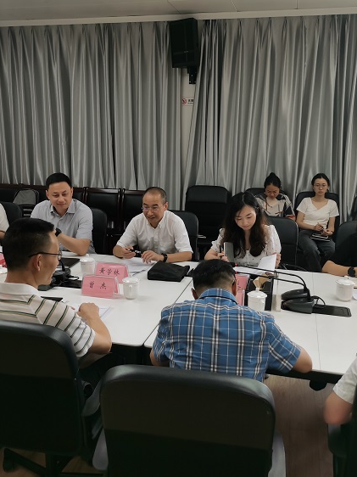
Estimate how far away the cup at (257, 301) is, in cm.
229.8
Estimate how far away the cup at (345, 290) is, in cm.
250.6
